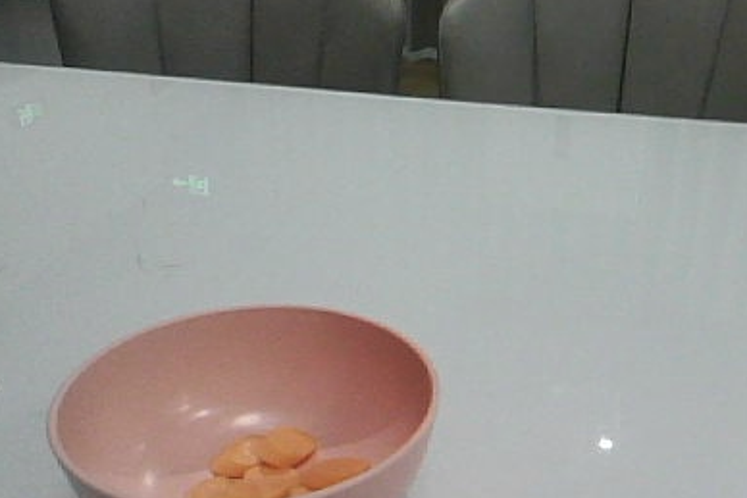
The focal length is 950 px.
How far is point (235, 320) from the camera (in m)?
0.39
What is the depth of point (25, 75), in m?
0.89
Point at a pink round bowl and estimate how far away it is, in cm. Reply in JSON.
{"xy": [243, 433], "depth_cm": 39.2}
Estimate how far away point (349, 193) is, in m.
0.68
